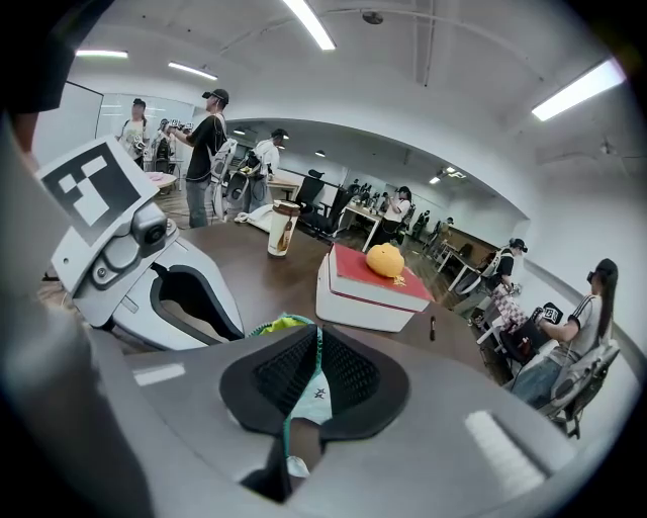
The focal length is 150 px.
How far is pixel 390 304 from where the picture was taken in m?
0.34

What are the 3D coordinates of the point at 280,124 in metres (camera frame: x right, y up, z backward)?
(-1.620, 4.918, -4.628)

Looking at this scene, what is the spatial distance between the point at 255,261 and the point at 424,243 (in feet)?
19.69

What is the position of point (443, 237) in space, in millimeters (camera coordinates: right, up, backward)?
(4063, 589, -4362)

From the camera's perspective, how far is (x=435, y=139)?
1782mm

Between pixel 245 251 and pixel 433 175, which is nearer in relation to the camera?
pixel 245 251

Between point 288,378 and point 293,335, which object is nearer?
point 288,378

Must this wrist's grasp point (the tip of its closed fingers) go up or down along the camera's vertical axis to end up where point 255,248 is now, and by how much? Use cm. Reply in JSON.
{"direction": "up", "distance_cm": 7.6}

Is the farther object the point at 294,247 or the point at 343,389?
the point at 294,247

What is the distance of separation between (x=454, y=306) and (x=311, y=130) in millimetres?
6559

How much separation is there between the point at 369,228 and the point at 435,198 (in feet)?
9.84

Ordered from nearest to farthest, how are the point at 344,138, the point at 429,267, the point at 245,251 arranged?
1. the point at 245,251
2. the point at 429,267
3. the point at 344,138

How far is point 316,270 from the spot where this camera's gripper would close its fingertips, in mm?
436

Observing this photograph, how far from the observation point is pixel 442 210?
4424mm

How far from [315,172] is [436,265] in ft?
14.79

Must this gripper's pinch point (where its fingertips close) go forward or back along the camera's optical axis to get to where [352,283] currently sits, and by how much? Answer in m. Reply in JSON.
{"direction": "forward", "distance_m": 0.201}

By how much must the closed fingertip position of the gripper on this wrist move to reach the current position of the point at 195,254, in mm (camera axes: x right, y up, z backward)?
(-114, 53, -13)

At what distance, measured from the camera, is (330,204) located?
2.69 meters

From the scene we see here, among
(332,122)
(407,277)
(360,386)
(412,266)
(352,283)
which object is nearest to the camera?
(360,386)

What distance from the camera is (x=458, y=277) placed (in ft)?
9.44

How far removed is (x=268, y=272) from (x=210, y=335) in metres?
0.24

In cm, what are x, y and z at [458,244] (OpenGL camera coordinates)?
(432.6, 33.0, -392.7)

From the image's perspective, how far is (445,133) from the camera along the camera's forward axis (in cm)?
167.1

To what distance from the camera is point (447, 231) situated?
4.27m

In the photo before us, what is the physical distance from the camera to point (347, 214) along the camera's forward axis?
334.5cm

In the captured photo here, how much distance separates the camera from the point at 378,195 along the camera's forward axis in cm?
479.8

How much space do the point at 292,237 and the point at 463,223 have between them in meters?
5.71
